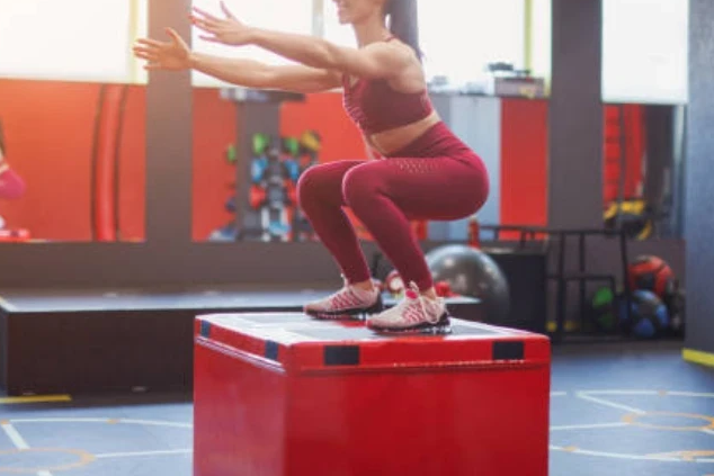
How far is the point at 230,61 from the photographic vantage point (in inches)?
138

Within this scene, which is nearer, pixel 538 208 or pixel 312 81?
pixel 312 81

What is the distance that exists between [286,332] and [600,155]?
6.61m

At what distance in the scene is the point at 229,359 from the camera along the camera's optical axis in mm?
3678

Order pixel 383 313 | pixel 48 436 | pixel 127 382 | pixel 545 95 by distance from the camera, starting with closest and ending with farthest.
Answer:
pixel 383 313 → pixel 48 436 → pixel 127 382 → pixel 545 95

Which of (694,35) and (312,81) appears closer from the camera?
(312,81)

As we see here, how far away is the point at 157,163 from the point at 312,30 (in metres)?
1.54

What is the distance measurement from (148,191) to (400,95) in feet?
17.1

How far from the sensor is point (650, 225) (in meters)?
9.74

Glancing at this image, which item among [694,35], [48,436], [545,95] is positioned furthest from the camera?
[545,95]

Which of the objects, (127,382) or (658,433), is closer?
(658,433)

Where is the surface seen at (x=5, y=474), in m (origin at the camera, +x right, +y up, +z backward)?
(-1.23, -0.83, -4.42)

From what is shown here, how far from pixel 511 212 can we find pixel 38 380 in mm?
4334

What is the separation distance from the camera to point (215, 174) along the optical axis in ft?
28.4

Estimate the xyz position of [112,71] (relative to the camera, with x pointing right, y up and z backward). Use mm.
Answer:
(-1683, 1145, -8590)

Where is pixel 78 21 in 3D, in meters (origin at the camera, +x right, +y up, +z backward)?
(-1.89, 1.47, -8.49)

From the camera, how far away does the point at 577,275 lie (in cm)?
895

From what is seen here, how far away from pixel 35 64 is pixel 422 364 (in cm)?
585

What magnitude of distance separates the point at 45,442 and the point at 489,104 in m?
5.21

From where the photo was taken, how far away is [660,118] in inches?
383

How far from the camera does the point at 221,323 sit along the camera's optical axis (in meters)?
3.81

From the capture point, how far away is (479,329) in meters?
3.58

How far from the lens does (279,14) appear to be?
29.4 feet
